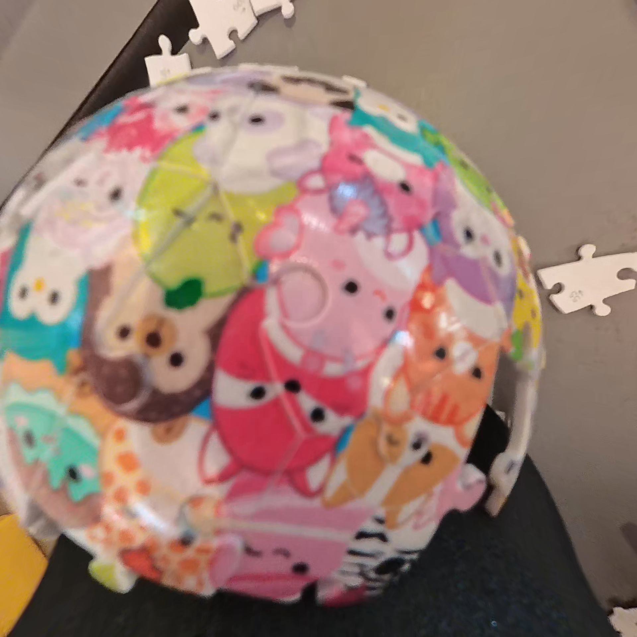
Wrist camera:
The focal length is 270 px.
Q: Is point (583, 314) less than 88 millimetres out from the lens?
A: Nope
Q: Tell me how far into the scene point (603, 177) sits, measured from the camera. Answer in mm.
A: About 115 millimetres
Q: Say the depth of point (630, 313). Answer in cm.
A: About 12.5 centimetres
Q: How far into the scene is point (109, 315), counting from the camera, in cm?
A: About 2.7 centimetres
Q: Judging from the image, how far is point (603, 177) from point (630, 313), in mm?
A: About 63 millimetres
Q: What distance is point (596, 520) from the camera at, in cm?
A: About 15.3 centimetres
